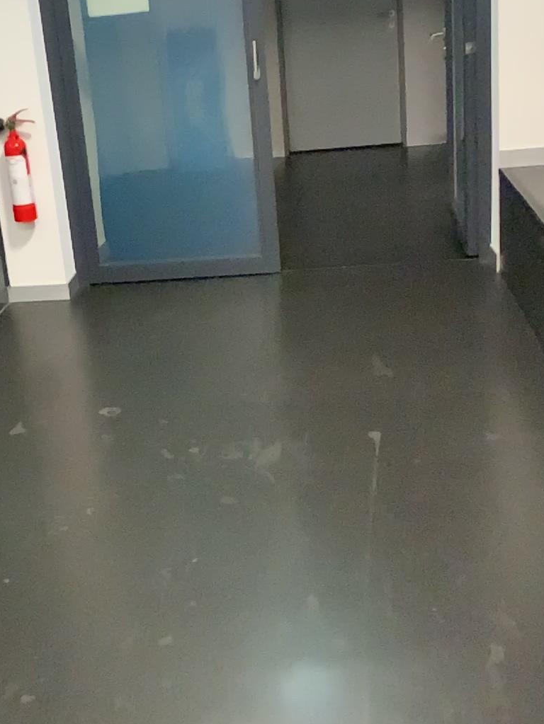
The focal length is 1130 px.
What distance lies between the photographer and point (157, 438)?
3.83 m

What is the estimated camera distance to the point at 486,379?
13.4ft

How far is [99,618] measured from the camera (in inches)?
111

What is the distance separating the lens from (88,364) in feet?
14.9

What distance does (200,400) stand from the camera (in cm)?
410

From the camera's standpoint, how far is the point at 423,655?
2.61m

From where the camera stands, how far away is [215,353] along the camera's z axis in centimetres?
455

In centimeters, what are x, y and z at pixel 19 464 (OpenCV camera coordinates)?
(-84, 34, 370)

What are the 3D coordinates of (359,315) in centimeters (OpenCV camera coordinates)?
(37, -20, 485)

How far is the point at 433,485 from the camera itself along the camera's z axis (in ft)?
11.0

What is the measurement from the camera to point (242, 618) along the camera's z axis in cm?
279

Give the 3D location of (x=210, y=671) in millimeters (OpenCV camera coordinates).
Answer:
(-141, 704, 2596)
